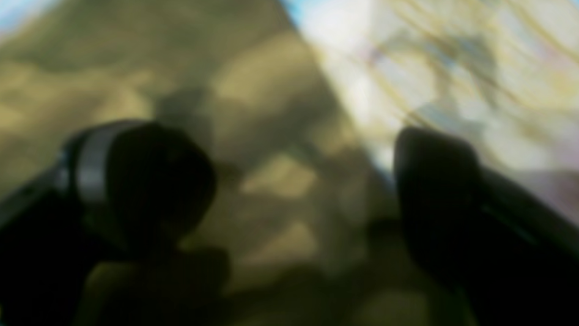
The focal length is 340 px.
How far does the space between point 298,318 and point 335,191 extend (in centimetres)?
4.6

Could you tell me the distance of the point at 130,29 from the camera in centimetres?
12.6

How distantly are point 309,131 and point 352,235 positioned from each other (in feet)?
0.131

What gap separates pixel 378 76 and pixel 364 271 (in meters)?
0.069

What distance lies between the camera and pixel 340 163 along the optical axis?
0.394 ft

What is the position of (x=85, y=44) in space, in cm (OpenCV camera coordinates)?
(-7.9, -4.6, 12.6)

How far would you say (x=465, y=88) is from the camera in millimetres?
119

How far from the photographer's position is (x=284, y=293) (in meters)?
0.118

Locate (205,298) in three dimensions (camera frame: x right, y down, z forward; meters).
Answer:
(-0.024, 0.038, 0.092)

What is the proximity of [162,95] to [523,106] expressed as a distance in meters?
0.128

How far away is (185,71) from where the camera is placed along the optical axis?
125 millimetres

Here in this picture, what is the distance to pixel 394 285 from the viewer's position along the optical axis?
4.57 inches

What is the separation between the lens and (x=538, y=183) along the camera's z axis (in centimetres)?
11.6

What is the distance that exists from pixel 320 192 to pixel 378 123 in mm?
32

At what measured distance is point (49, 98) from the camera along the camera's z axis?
118 mm

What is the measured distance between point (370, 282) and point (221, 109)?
0.081m

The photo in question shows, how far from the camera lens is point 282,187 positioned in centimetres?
12.1

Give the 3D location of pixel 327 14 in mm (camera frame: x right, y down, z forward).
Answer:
(14, -54, 122)
